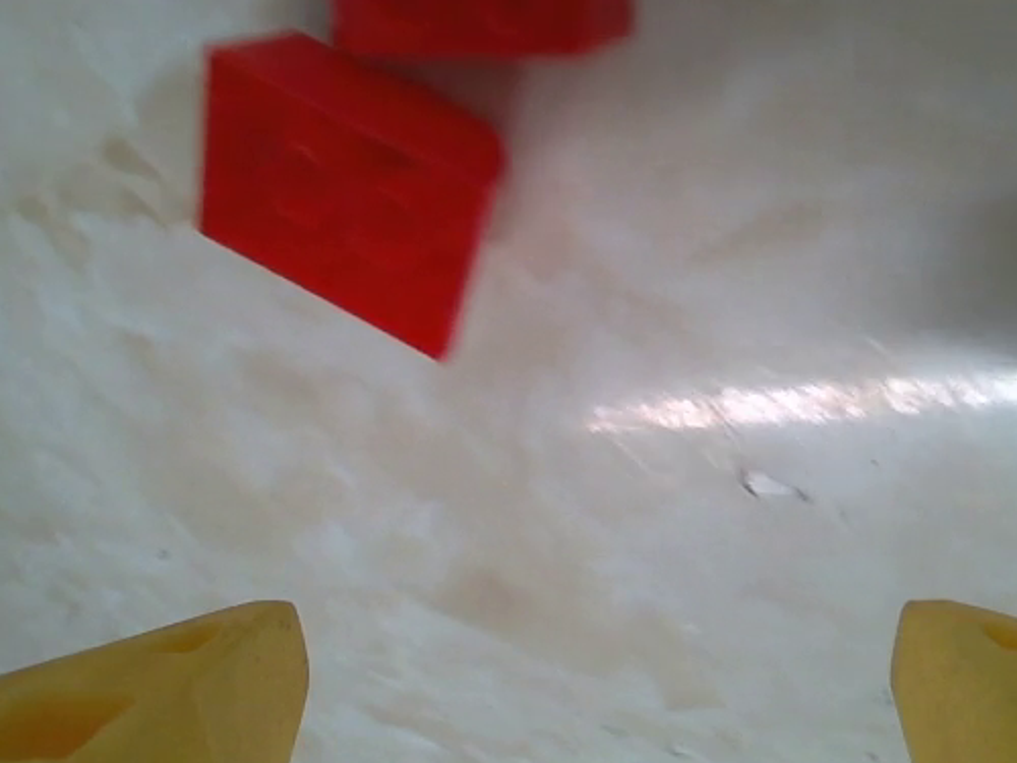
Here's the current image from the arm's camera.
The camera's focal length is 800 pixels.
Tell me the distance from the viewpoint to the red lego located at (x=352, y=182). 116 millimetres
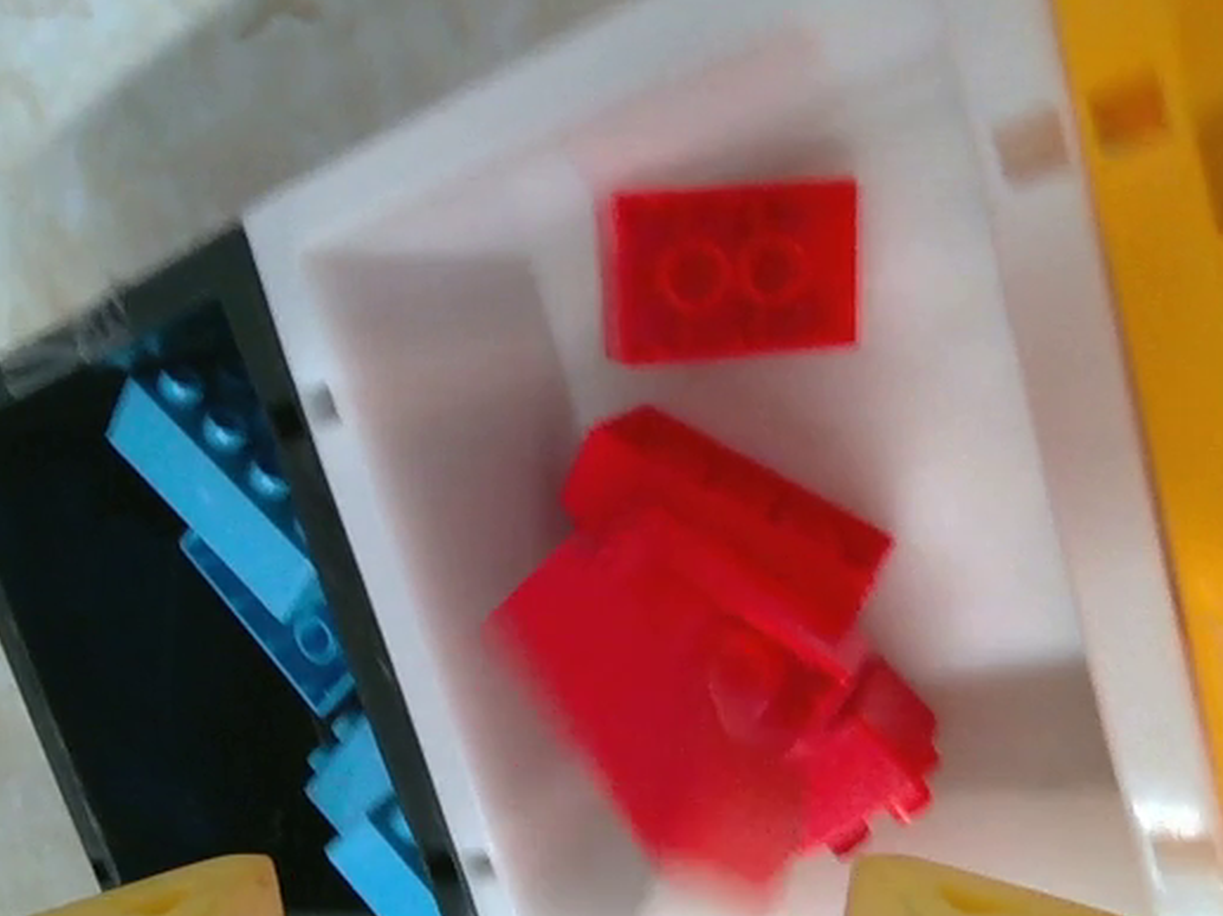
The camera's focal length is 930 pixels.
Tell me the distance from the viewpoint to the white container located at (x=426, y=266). 180 millimetres
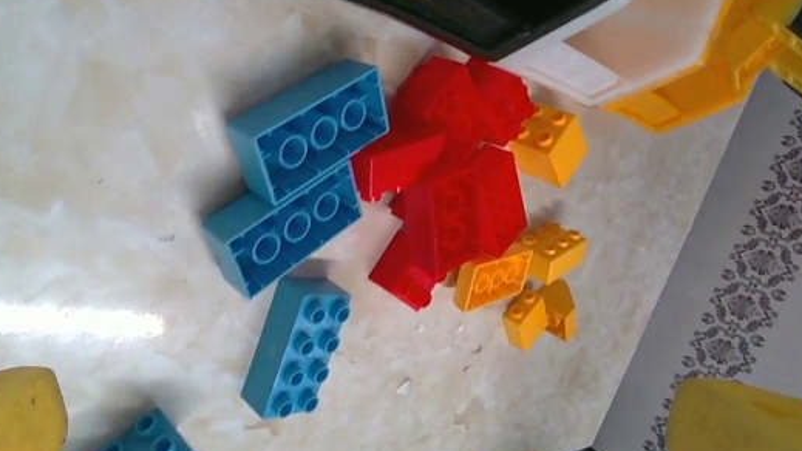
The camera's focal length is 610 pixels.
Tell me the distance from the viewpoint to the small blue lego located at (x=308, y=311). 273 millimetres
